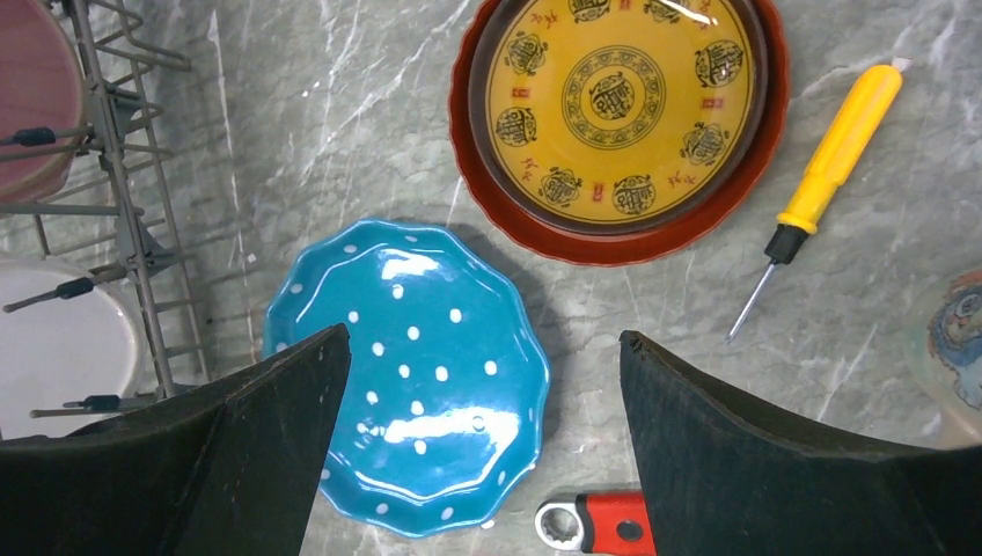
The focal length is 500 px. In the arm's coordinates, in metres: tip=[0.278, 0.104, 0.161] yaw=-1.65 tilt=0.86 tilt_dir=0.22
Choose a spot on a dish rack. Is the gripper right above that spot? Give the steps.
Dish rack: at (121, 155)
Going straight down, the gripper lands at: (577, 292)
Gap right in the picture ≈ -0.254 m
Gap up in the picture ≈ 0.081 m
Picture right, in the arm's axes = (cos(yaw), sin(yaw)) = (cos(-1.65), sin(-1.65)) = (-0.079, -0.997)
Picture up, in the arm's axes = (-sin(yaw), cos(yaw)) = (0.997, -0.079)
Move = gap right · picture right + gap up · picture up = -0.254 · (-0.079, -0.997) + 0.081 · (0.997, -0.079) = (0.101, 0.247) m
Goal = tip + move = (0.278, 0.104) + (0.101, 0.247) = (0.379, 0.351) m
Distance to move = √(0.101² + 0.247²) = 0.267 m
Lined up (within 0.02 m)? 0.267 ≥ 0.02, so no
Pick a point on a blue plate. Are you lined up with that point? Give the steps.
Blue plate: at (438, 431)
Going straight down, the gripper lands at: (577, 292)
Gap right in the picture ≈ -0.085 m
Gap up in the picture ≈ -0.089 m
Picture right, in the arm's axes = (cos(yaw), sin(yaw)) = (cos(-1.65), sin(-1.65)) = (-0.079, -0.997)
Picture up, in the arm's axes = (-sin(yaw), cos(yaw)) = (0.997, -0.079)
Move = gap right · picture right + gap up · picture up = -0.085 · (-0.079, -0.997) + (-0.089) · (0.997, -0.079) = (-0.082, 0.092) m
Goal = tip + move = (0.278, 0.104) + (-0.082, 0.092) = (0.196, 0.196) m
Distance to move = √((-0.082)² + 0.092²) = 0.123 m
Lined up (within 0.02 m)? 0.123 ≥ 0.02, so no
